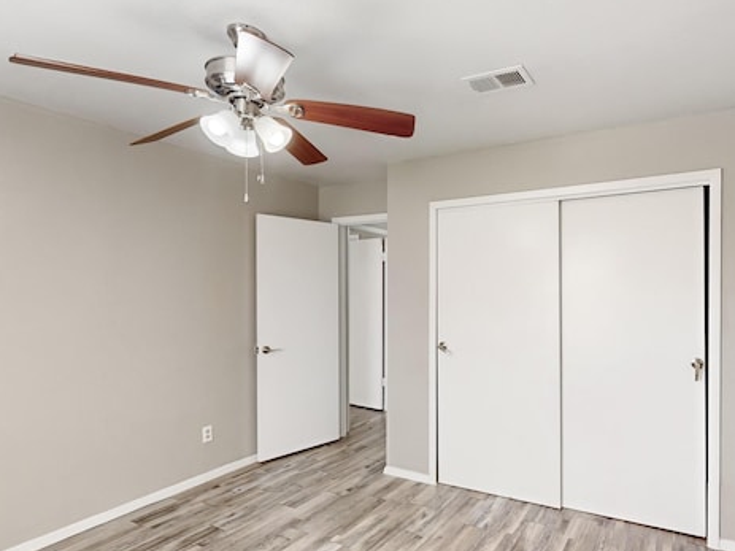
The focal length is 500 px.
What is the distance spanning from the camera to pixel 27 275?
8.63ft

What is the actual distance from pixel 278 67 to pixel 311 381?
308 cm

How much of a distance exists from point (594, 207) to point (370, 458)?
2569mm

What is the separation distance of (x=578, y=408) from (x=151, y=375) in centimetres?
274

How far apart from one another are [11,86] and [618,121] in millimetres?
3172

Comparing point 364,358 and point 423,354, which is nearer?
point 423,354

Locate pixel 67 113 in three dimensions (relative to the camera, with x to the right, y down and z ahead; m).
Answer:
(-1.66, -0.89, 2.80)

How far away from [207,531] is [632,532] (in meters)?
2.44

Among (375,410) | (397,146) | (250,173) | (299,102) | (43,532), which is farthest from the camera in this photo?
(375,410)

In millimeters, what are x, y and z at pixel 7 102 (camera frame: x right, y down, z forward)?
(-1840, -879, 2576)

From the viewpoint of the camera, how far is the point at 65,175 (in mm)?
2827

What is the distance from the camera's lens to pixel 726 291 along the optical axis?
2.70 meters

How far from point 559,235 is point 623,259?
0.39 meters

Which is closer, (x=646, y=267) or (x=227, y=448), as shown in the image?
(x=646, y=267)

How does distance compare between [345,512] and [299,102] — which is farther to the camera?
[345,512]

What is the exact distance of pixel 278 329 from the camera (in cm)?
404

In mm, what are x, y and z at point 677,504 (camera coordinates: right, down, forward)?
(1758, 1303, 2839)

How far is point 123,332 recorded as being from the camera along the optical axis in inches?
122

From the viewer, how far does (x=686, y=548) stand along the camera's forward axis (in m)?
2.68

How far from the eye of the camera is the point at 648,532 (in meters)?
2.85

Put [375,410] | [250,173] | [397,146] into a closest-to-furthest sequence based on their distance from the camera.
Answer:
1. [397,146]
2. [250,173]
3. [375,410]

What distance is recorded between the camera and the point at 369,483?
358 cm

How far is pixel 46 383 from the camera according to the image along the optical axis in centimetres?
270
